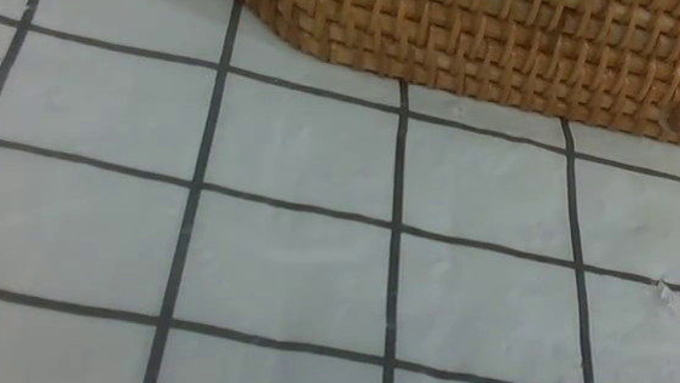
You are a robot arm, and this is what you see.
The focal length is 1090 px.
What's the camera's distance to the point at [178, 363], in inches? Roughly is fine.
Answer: ~9 inches.
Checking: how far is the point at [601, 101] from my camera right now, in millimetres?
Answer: ~307 millimetres.
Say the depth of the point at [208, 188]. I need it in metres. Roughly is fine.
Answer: ~0.27 metres.
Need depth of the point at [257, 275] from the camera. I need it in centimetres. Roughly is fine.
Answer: ~25 centimetres.
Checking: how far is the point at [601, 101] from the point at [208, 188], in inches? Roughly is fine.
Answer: ~5 inches.
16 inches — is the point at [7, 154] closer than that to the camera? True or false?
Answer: True.
